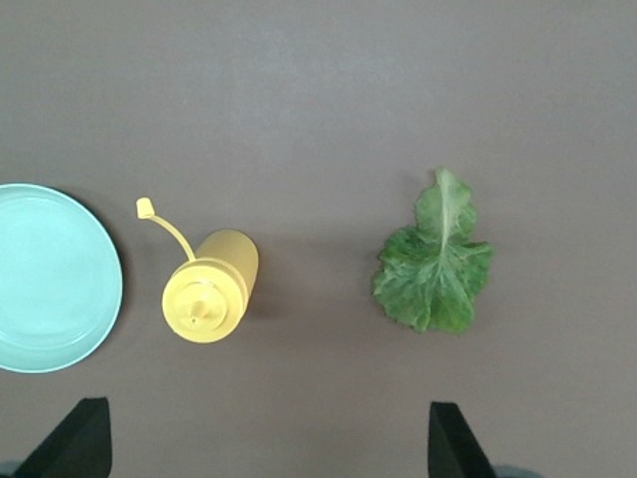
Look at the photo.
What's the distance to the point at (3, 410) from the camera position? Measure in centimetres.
around 60 centimetres
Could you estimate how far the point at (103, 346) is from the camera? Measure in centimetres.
around 59 centimetres
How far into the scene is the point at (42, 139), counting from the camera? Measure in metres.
around 0.55 metres
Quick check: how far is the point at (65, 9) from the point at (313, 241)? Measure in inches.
around 13 inches
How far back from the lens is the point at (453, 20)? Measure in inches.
around 21 inches
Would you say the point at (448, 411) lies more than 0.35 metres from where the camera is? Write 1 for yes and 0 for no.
0
